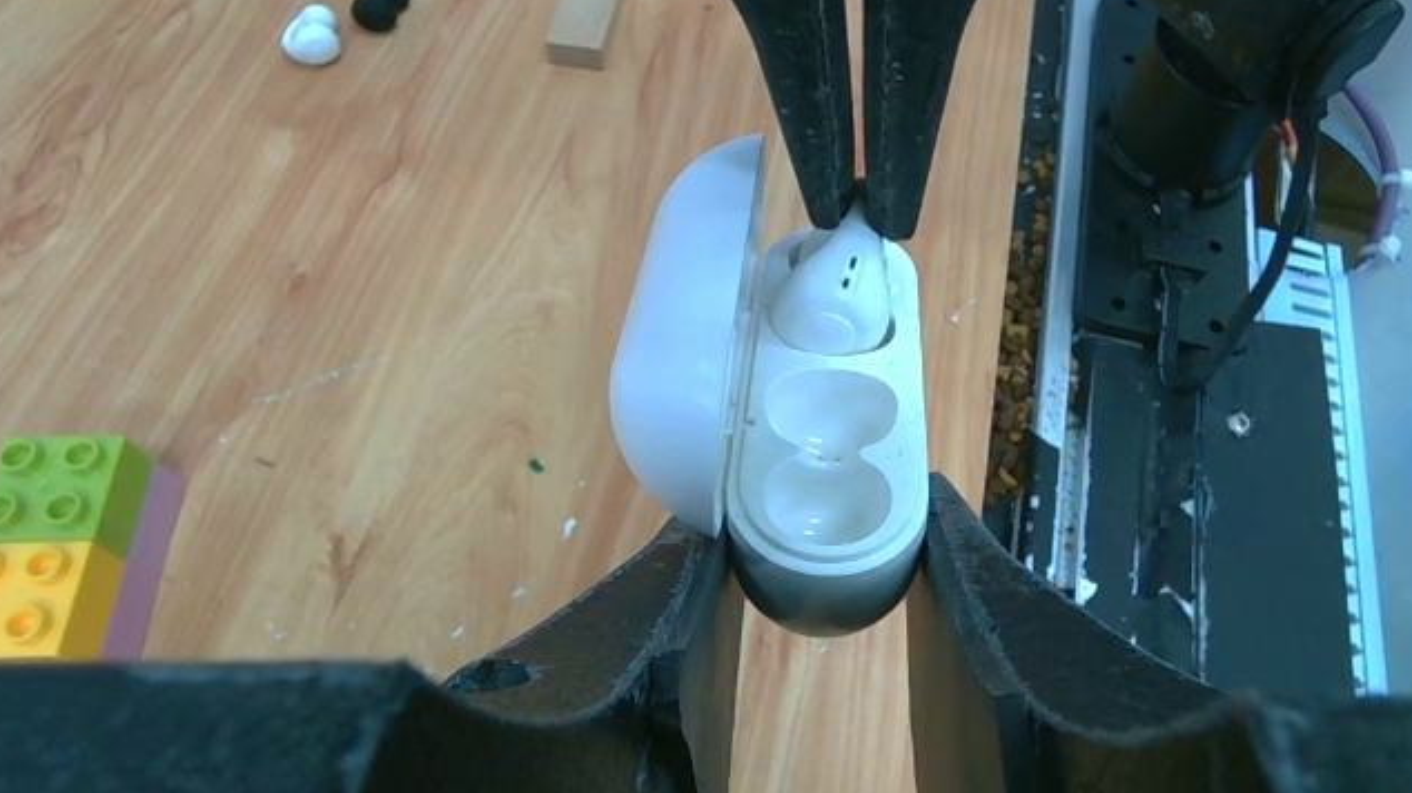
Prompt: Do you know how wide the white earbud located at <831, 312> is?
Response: 1.5 cm

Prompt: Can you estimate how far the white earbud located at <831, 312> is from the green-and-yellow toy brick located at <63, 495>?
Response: 25.6 cm

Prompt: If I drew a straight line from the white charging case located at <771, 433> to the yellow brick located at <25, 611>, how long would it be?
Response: 24.7 cm

